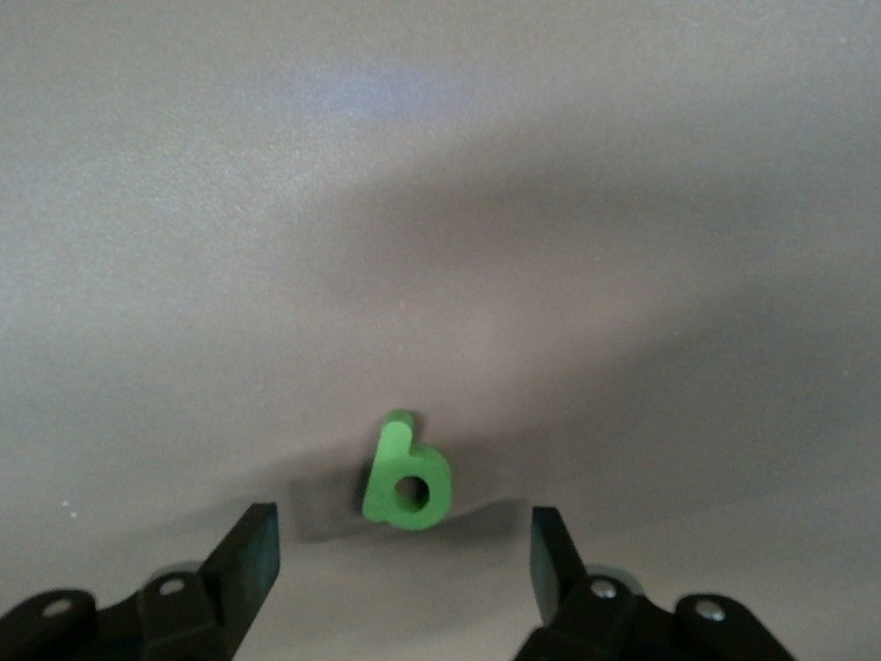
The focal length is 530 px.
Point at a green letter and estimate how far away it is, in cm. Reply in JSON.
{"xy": [406, 475], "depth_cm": 15.0}
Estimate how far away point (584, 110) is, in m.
0.133
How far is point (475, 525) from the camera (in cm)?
16.2
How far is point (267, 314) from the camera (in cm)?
14.6
